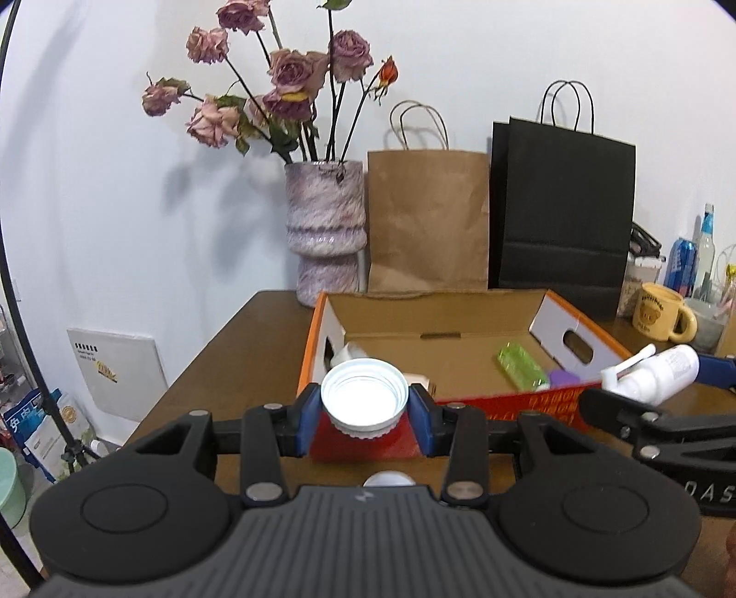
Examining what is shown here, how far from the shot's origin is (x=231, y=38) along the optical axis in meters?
0.488

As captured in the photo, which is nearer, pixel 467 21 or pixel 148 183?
pixel 467 21

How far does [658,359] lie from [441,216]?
0.442m

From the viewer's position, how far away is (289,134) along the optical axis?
46.9 centimetres

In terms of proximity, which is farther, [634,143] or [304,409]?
[634,143]

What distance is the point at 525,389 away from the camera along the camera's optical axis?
333 mm

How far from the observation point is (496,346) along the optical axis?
454mm

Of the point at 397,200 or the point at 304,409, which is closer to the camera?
the point at 304,409

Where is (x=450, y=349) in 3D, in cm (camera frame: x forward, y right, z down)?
(45.1, 11.4, 5.7)

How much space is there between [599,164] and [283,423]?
1.946 feet

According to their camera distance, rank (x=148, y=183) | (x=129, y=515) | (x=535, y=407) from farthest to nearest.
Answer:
(x=148, y=183), (x=535, y=407), (x=129, y=515)

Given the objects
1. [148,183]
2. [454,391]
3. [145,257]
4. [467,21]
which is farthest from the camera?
[145,257]

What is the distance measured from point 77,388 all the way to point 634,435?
1.468 m

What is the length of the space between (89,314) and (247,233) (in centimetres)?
62.3

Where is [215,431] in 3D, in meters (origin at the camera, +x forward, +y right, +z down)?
(0.093, -0.047, 0.038)

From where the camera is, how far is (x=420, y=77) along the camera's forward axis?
1.672ft

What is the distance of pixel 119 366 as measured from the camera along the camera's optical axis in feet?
2.700

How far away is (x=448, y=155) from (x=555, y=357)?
13.93 inches

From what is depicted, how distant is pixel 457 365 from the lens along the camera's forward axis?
41.5 centimetres

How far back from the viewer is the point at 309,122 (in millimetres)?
421

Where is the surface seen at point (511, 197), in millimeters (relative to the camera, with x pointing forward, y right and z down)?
(478, 224, -169)

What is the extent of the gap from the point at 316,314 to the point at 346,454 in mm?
164

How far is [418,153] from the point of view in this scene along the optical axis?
52.3 centimetres
